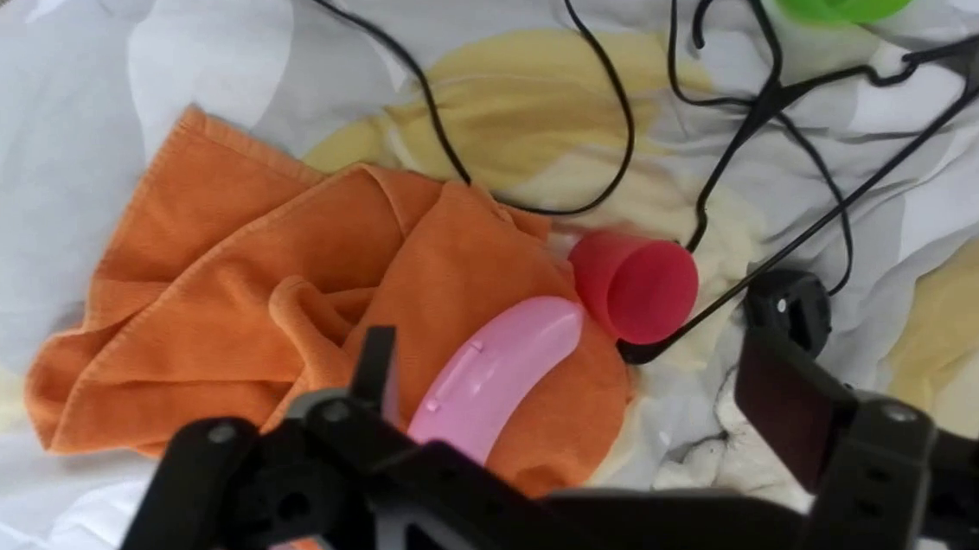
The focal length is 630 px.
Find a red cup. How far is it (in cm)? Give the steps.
Location: (636, 269)
Edge pixels: (575, 278), (695, 300)
Apparent size = √((695 − 575)² + (300 − 278)²) = 122 px
Actual size ≈ 8.7 cm
Depth = focal length × actual size / apparent size = 630 × 8.7 / 122 = 44.9 cm
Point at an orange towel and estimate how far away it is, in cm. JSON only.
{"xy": [271, 256], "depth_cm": 43.0}
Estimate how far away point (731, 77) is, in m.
0.48
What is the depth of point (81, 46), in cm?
38.4
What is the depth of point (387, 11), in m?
0.42
